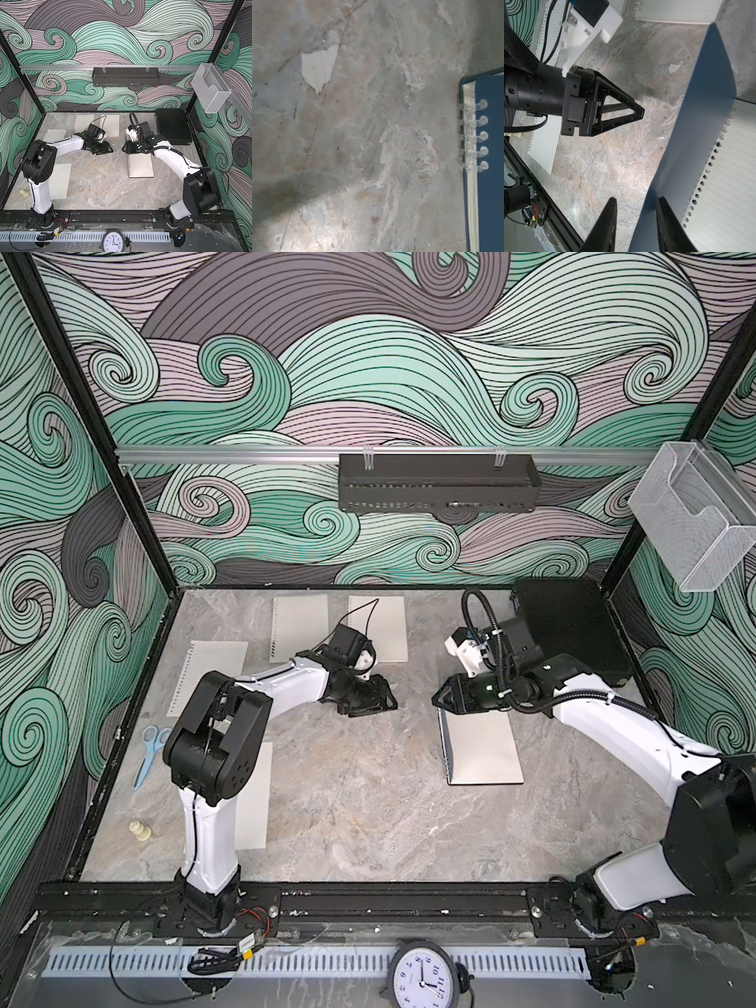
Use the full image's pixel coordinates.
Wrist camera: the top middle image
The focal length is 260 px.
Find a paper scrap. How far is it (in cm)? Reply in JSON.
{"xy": [317, 70], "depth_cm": 11.2}
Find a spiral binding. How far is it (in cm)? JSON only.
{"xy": [473, 132], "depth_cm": 17.2}
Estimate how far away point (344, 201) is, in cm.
13.0
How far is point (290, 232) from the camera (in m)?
0.116
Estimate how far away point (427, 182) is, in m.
0.163
